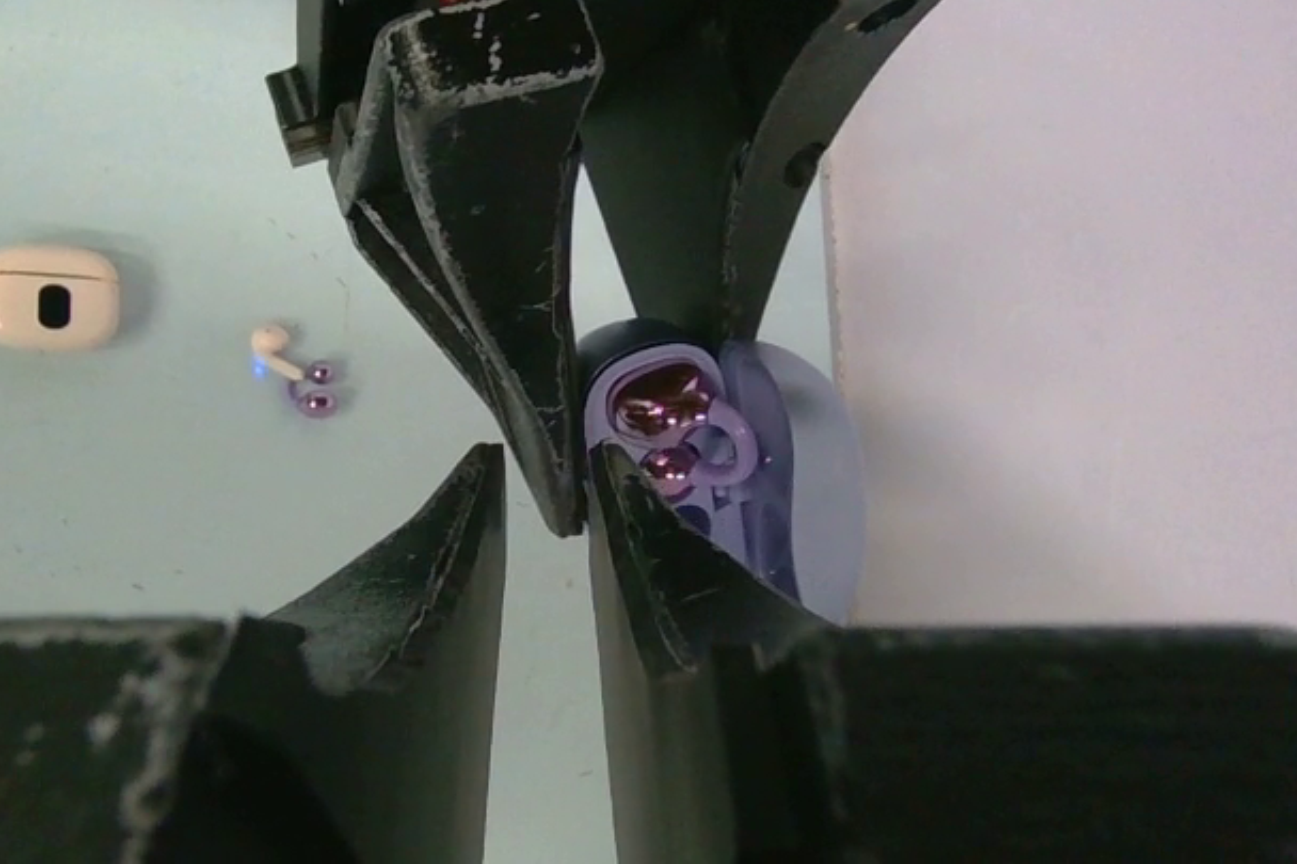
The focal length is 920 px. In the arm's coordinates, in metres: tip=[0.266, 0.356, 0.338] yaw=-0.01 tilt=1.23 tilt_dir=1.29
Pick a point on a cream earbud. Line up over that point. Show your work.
Cream earbud: at (267, 340)
Where the gripper would land: (115, 543)
Error right in the image ≈ 0.057 m
Error up in the image ≈ 0.099 m
Image right, in the arm's axes = (cos(yaw), sin(yaw)) = (cos(-0.01), sin(-0.01)) = (1.000, -0.010)
Image up, in the arm's axes = (-sin(yaw), cos(yaw)) = (0.010, 1.000)
Move = error right · image right + error up · image up = 0.057 · (1.000, -0.010) + 0.099 · (0.010, 1.000) = (0.058, 0.098) m
Target = tip + move = (0.266, 0.356) + (0.058, 0.098) = (0.324, 0.454) m
Length of the move = √(0.058² + 0.098²) = 0.114 m
Lined up to begin with (within 0.02 m)? 0.114 ≥ 0.02, so no
